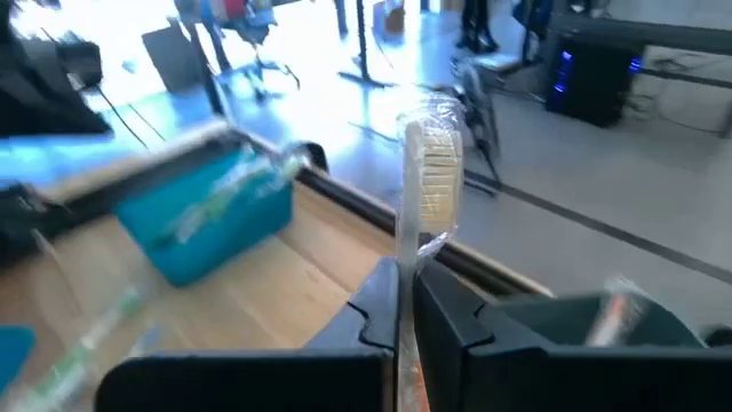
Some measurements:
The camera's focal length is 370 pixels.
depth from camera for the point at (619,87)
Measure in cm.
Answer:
234.3 centimetres.
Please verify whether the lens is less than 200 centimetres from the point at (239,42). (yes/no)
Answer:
No.
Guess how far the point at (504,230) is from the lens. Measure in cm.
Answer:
168.2 centimetres.
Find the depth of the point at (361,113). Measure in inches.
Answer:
108.0 inches.
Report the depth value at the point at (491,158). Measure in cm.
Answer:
177.1 centimetres.
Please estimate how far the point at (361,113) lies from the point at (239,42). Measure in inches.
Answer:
53.9 inches.
